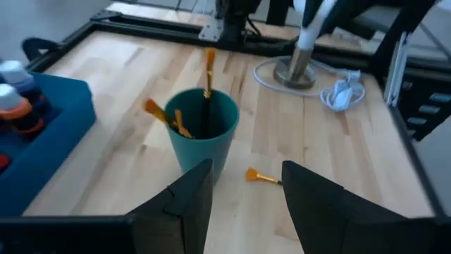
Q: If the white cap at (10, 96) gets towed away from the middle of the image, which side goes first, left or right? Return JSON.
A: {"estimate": "left"}
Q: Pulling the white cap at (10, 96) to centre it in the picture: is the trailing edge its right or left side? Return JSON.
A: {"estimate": "left"}
